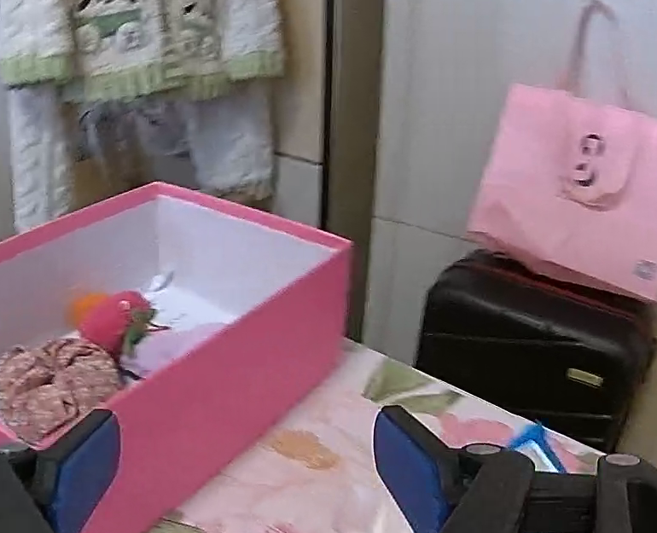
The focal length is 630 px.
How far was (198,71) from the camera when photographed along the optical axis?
1.144 m

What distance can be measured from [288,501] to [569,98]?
29.92 inches

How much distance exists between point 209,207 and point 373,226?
0.722m

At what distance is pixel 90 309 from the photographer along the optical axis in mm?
456

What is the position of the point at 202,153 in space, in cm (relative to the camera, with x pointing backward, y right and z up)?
(-136.3, -27.3, 25.0)

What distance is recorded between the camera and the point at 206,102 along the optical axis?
130.0 cm

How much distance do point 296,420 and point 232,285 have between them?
5.74 inches

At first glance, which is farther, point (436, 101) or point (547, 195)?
point (436, 101)

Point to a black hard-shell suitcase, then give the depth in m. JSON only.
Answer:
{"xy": [534, 348], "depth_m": 0.879}

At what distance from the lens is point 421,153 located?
3.669 ft

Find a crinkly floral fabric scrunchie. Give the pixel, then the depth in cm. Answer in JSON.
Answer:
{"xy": [60, 374], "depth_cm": 40.9}

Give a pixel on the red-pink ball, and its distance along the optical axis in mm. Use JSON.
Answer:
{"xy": [110, 313], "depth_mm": 451}

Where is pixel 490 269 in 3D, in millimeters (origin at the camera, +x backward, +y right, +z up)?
(-973, 253, -5)

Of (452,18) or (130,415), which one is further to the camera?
(452,18)

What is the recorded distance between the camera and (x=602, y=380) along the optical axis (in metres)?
0.834

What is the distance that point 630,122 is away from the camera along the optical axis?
842 millimetres

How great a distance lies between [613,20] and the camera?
0.860 meters

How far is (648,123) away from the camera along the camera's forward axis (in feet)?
2.711

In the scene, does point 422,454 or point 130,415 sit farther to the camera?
point 130,415

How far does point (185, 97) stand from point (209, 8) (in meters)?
0.192
